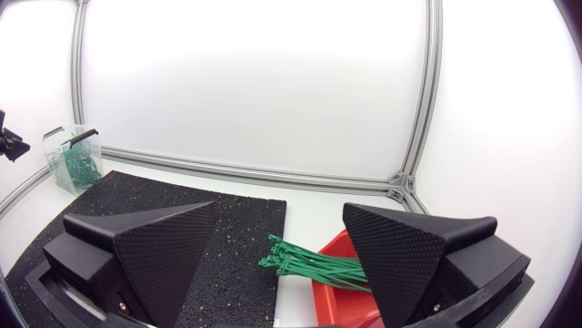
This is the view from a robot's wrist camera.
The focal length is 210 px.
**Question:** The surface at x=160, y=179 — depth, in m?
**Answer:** 0.552m

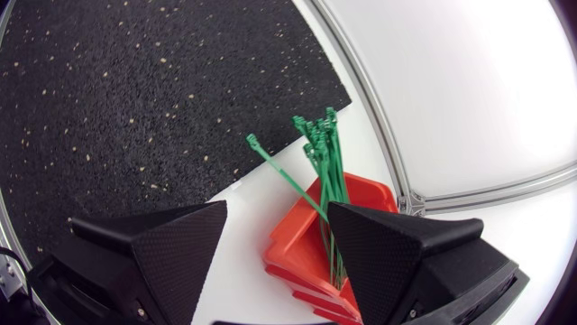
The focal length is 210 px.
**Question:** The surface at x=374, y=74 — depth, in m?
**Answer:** 0.467m

